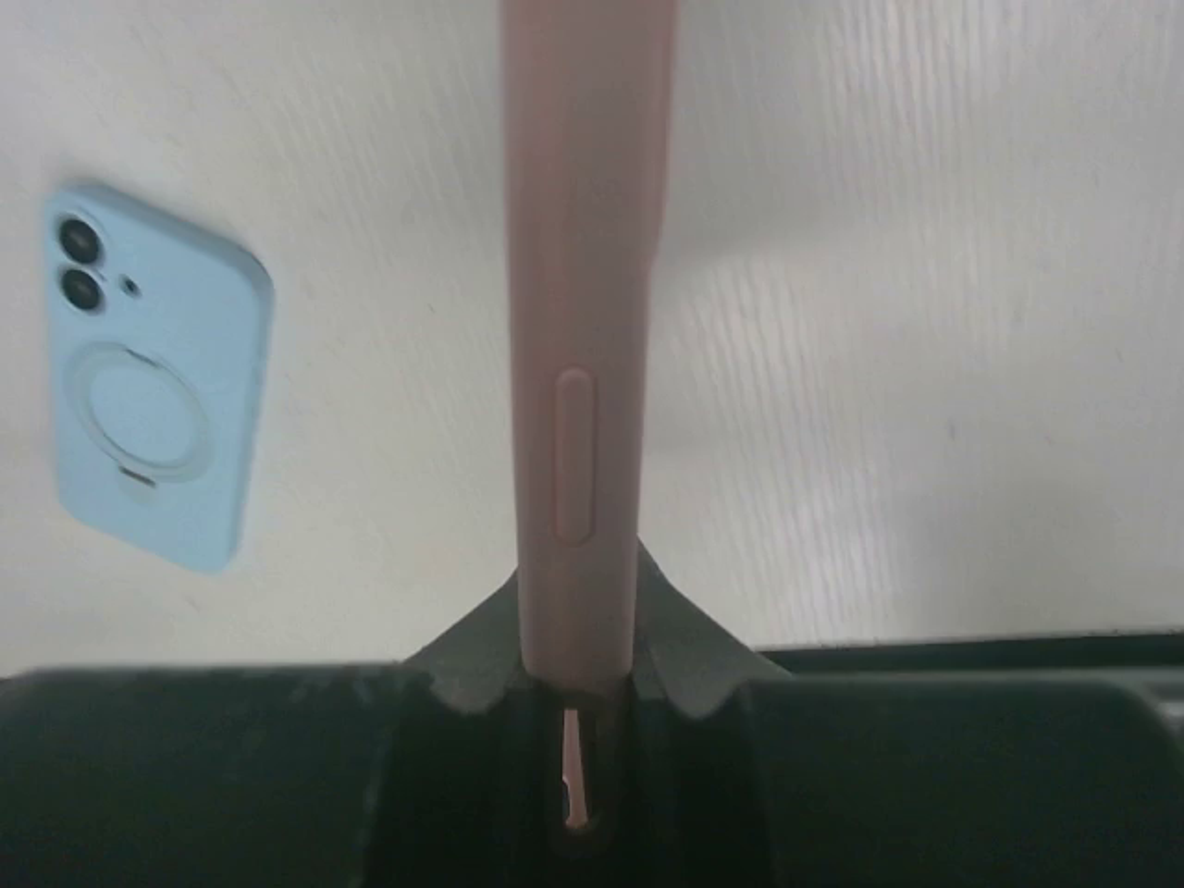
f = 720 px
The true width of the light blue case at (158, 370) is 7.8 cm.
